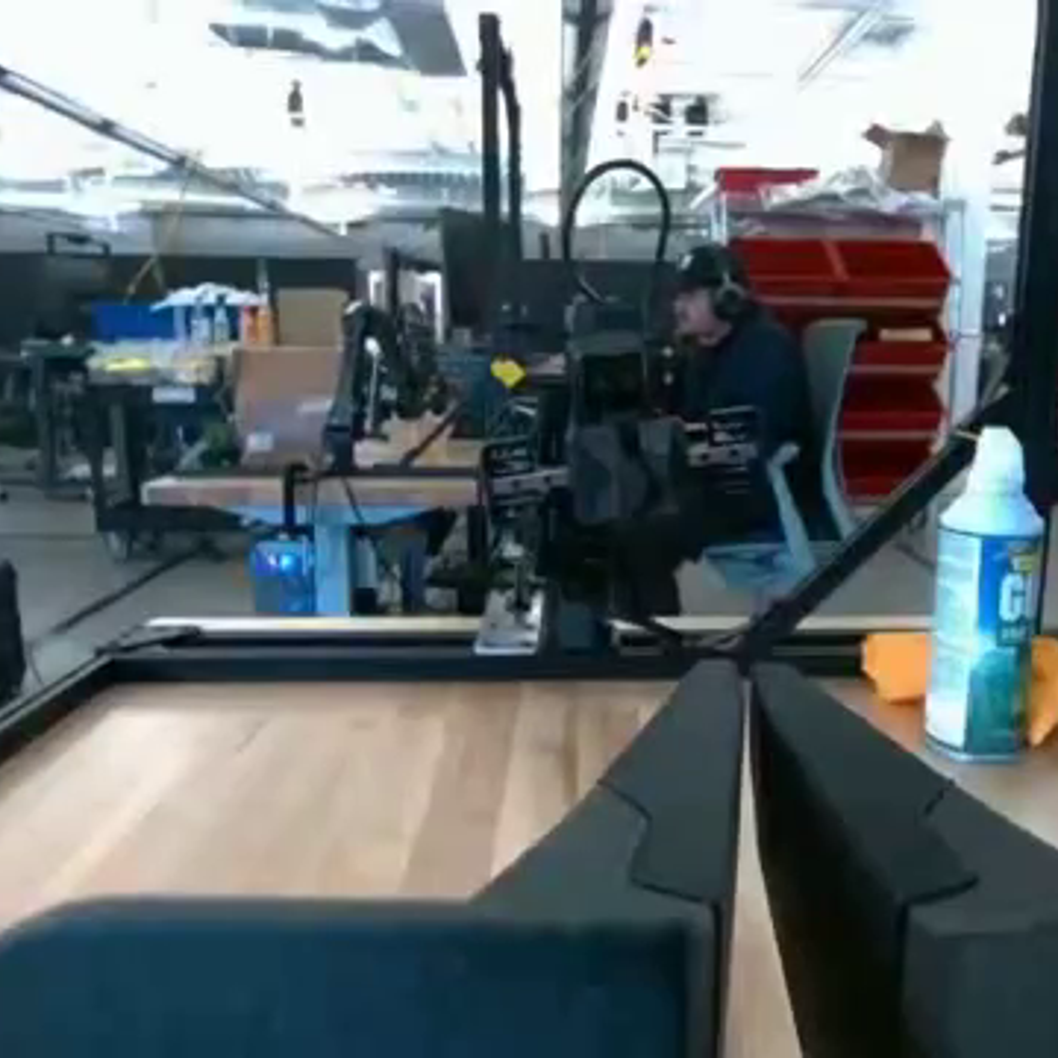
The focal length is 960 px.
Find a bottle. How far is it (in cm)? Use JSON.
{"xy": [980, 630], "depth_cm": 61.3}
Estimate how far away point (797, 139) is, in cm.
496.8
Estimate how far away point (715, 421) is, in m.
0.64
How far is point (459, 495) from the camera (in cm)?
235.5
